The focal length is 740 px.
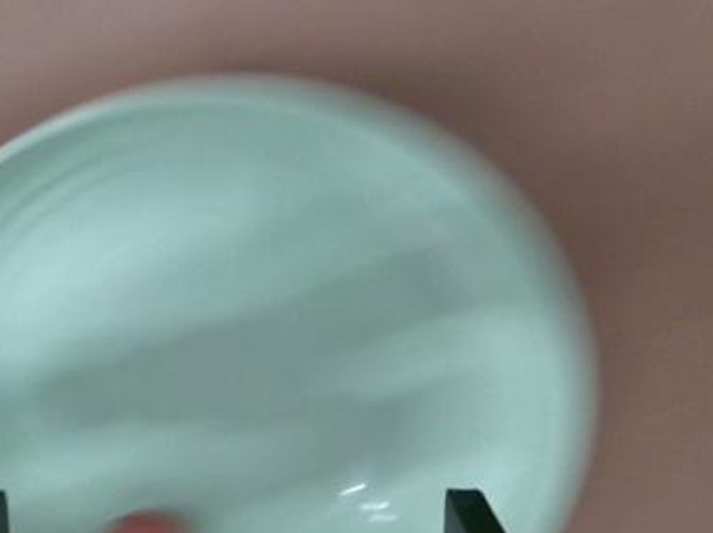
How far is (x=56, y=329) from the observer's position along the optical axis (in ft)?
0.66

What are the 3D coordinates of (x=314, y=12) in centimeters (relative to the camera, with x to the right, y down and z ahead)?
(-1.1, -6.5, 18.7)

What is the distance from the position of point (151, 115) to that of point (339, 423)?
10.6 cm

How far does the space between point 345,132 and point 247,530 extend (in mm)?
128

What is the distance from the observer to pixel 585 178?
216 millimetres

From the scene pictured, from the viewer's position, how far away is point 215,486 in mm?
226

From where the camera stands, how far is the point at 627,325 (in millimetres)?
235

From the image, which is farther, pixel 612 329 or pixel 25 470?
pixel 612 329

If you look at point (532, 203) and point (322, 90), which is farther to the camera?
point (532, 203)

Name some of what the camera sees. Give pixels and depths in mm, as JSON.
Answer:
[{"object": "green plate", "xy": [232, 256], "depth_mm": 202}]

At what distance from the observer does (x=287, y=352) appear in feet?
0.70

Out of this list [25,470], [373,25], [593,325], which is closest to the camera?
[373,25]

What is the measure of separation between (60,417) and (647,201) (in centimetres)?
18.1

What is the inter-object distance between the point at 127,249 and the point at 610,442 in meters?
0.16

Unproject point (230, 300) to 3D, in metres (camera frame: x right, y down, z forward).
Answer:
(-0.036, 0.010, 0.207)

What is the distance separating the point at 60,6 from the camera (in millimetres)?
176

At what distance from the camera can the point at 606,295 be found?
230mm

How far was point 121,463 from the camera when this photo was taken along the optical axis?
0.715 ft
